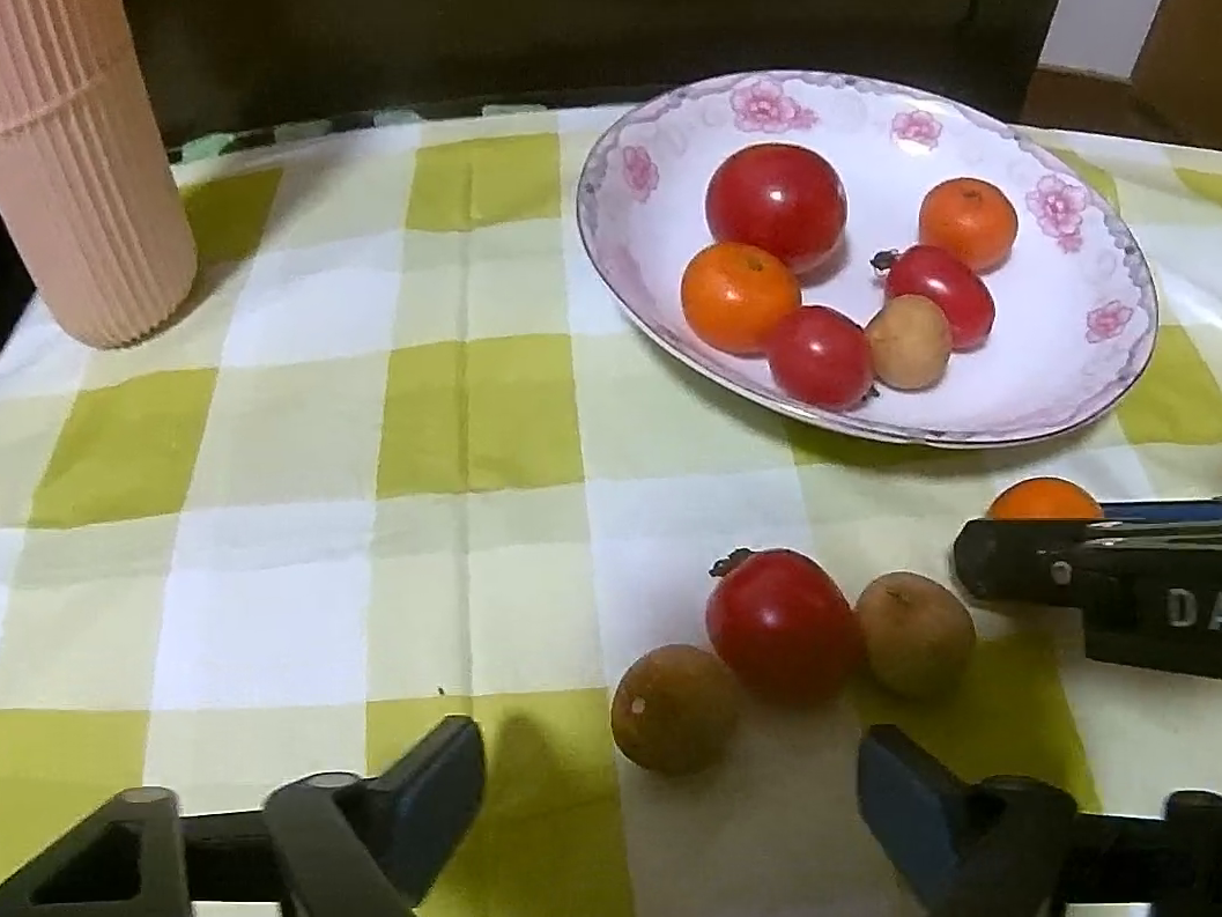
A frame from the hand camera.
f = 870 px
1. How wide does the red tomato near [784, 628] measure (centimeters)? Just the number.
3.9
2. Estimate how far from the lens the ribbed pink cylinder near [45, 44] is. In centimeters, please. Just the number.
15.4
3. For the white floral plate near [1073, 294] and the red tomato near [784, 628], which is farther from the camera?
white floral plate
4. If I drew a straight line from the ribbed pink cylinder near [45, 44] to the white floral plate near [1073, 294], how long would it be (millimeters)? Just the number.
322
